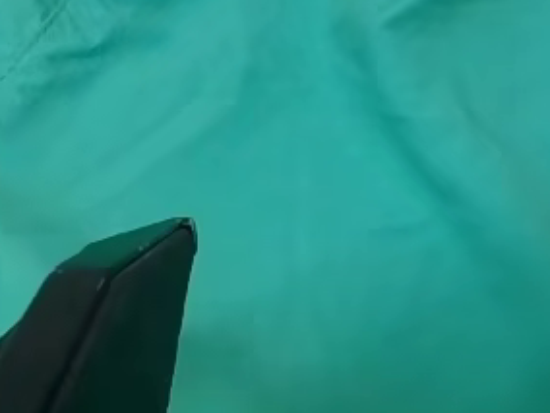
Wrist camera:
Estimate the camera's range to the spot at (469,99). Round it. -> 17 cm
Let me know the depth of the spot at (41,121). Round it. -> 18 cm
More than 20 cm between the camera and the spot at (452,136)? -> no
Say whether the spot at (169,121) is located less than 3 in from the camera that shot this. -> no
